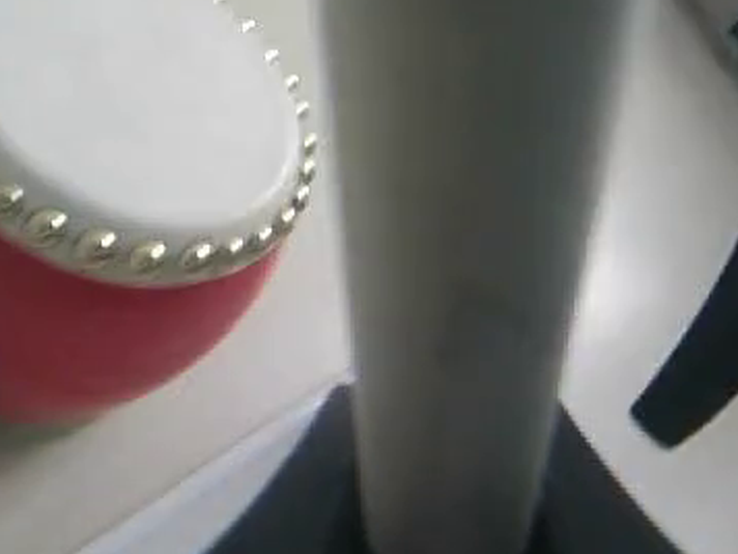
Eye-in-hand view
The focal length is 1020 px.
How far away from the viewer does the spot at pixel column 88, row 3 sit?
30.4cm
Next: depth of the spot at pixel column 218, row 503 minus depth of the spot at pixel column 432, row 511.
28.5cm
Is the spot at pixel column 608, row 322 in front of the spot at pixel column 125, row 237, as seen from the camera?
no
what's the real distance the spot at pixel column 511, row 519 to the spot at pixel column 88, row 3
26.0cm
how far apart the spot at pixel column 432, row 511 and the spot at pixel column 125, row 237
20.5cm
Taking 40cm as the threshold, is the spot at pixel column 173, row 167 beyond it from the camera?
no
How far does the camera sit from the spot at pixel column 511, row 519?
8.3cm
